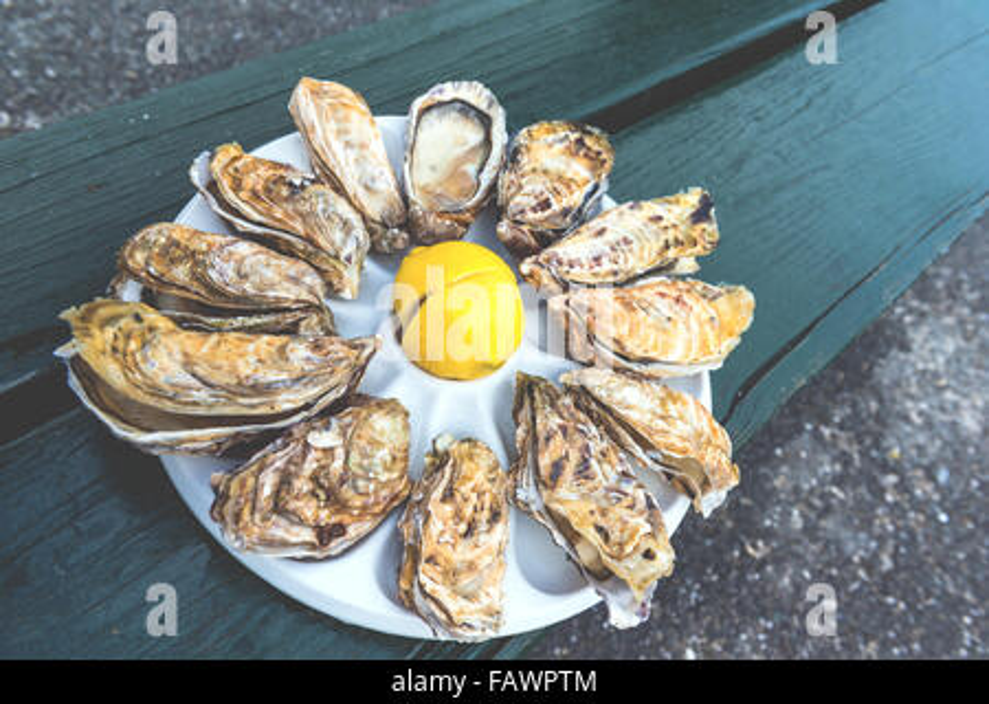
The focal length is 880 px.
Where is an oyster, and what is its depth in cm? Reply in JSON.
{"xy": [201, 377], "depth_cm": 39.7}
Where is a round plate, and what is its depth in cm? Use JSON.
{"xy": [429, 416], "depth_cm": 44.7}
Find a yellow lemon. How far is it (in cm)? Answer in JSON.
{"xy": [458, 309], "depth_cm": 42.1}
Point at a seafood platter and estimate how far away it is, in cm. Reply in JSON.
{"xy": [427, 361], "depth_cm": 44.2}
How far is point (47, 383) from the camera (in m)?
0.446
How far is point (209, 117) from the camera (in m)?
0.547
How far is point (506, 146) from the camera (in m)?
0.494
